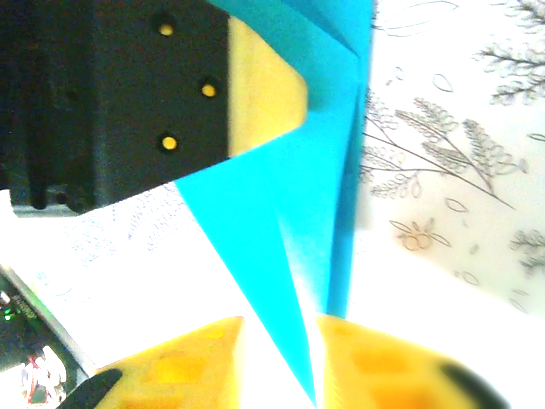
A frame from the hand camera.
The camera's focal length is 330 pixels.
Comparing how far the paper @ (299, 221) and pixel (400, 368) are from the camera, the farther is the paper @ (299, 221).
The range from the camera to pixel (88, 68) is 3.0 inches.
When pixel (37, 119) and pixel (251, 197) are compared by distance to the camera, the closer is pixel (37, 119).
